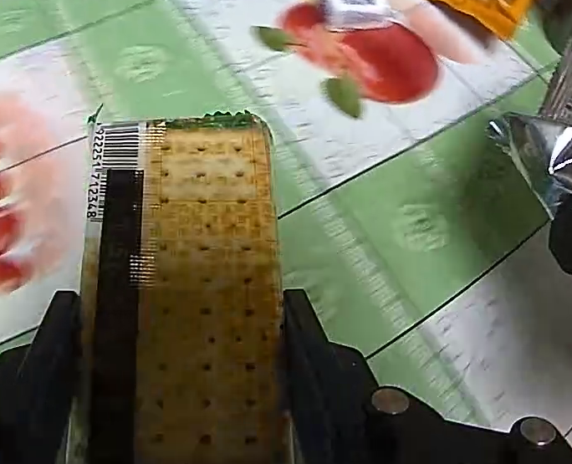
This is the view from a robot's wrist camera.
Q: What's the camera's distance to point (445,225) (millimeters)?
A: 190
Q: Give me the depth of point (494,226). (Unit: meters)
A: 0.192
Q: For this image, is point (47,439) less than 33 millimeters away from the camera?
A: No
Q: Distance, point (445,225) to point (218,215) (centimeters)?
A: 10.2
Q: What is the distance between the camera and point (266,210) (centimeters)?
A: 12.6
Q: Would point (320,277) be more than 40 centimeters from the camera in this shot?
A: No
